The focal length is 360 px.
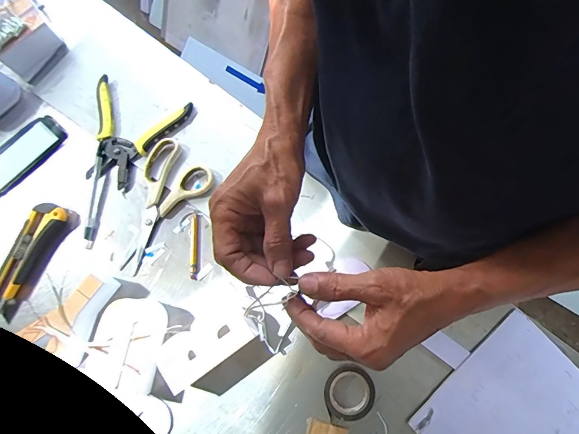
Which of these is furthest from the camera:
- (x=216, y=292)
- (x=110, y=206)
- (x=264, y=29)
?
(x=264, y=29)

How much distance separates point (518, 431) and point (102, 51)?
2.593 feet

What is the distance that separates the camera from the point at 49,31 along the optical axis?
576 millimetres

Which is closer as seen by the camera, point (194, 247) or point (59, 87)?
point (194, 247)

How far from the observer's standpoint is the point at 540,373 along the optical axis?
1.383 ft

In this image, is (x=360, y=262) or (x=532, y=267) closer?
(x=532, y=267)

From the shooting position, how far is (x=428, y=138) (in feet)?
0.807

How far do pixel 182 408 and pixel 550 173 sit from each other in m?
0.466

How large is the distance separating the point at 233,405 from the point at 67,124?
0.458 meters

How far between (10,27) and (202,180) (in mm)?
341

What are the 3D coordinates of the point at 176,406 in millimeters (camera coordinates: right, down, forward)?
(-137, 233, 461)

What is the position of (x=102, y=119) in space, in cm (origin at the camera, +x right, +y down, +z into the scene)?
(-26.8, -14.1, 55.2)

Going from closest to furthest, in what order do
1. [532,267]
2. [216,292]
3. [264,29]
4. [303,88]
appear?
1. [532,267]
2. [303,88]
3. [216,292]
4. [264,29]

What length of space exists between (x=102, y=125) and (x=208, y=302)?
0.301 meters

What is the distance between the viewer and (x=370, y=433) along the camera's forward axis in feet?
1.402

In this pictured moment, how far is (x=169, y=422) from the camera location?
1.506 feet

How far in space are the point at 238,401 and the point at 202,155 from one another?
0.333 m

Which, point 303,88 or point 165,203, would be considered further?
point 165,203

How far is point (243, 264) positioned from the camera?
0.297m

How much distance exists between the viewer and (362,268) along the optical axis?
0.472m

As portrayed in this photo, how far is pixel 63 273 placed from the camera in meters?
0.508

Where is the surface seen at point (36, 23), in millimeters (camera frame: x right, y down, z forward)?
(-363, -280, 562)

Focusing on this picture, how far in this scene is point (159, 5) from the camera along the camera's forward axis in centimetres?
150.8
